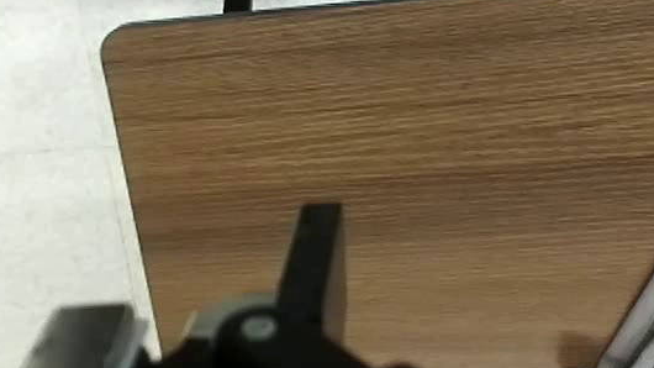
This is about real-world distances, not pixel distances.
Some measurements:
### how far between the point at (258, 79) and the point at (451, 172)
13.1cm.

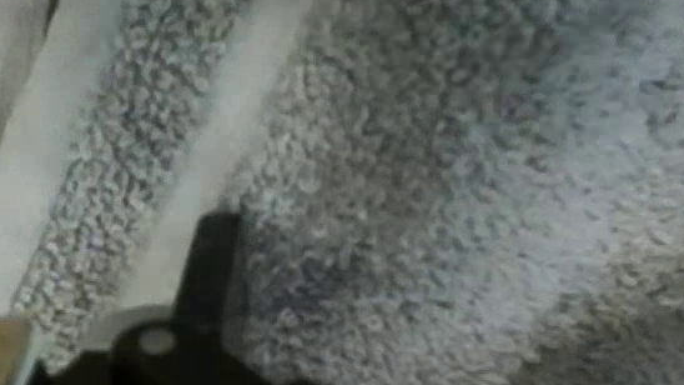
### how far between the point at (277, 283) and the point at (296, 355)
1.8cm.

